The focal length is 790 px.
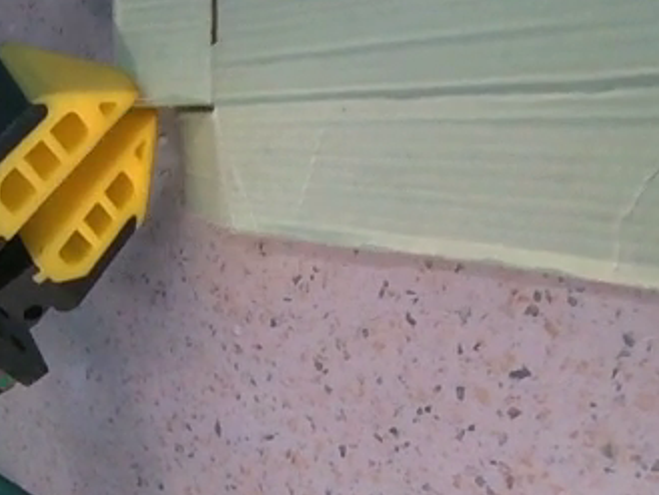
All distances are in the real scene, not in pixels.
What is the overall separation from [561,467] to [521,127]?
72 millimetres

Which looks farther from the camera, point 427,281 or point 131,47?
point 131,47

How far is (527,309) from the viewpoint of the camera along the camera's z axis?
6.72 inches

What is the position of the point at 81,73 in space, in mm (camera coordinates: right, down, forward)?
(-72, -51, 230)

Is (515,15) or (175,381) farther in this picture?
(175,381)

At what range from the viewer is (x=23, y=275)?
0.230 meters

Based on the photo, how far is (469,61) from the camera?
6.39 inches

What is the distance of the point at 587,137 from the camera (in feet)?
0.475

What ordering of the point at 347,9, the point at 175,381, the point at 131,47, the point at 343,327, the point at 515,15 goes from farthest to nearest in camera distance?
the point at 175,381 → the point at 131,47 → the point at 343,327 → the point at 347,9 → the point at 515,15

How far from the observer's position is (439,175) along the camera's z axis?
171 millimetres

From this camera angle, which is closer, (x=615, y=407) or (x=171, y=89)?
(x=615, y=407)

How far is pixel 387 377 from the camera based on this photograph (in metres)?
0.203

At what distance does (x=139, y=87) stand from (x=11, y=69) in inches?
1.53

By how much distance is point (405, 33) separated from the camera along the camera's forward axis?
0.174 meters

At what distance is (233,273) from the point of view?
255 mm

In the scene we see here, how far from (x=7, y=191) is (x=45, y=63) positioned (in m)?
0.041

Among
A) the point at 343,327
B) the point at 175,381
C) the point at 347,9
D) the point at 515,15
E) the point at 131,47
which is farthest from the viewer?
the point at 175,381

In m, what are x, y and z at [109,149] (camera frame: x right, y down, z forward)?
(-0.067, -0.030, 0.242)

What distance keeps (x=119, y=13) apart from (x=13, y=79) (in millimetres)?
47

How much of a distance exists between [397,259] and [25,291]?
0.113m

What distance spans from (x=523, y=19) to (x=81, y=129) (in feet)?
0.434

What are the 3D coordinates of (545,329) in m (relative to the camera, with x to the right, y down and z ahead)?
(0.046, 0.018, 0.167)

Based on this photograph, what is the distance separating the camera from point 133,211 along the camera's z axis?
0.253 m
